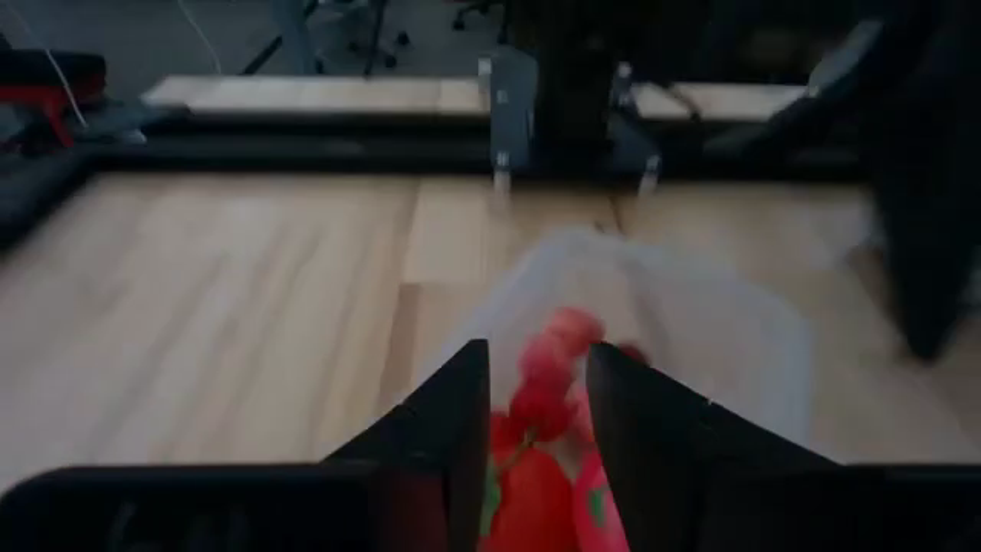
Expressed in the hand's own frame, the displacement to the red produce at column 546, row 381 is 1.2 cm right, 5.6 cm down and 8.6 cm forward.
